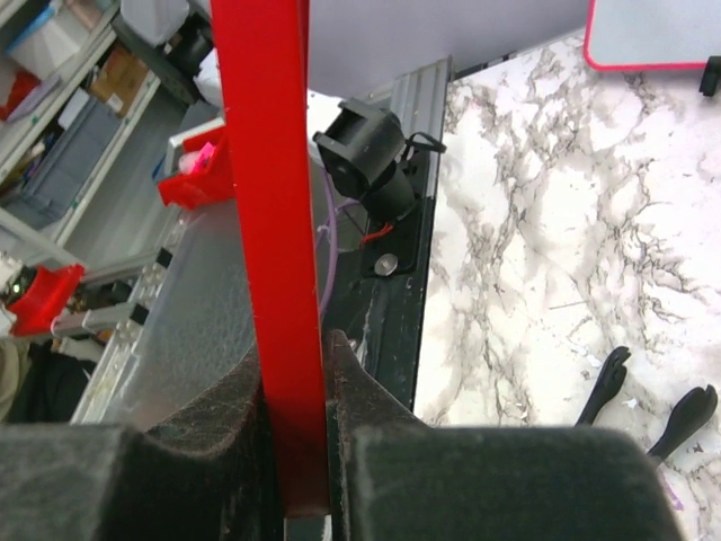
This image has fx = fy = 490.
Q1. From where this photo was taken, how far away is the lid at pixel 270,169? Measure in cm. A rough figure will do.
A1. 7 cm

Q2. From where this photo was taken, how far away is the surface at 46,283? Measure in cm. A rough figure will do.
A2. 85 cm

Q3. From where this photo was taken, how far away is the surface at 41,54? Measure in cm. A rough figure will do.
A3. 192 cm

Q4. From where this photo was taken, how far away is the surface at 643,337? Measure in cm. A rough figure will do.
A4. 39 cm

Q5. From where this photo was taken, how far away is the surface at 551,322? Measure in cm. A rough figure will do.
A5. 44 cm

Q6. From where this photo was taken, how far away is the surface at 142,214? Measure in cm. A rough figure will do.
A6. 239 cm

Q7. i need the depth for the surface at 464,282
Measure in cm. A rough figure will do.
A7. 51 cm

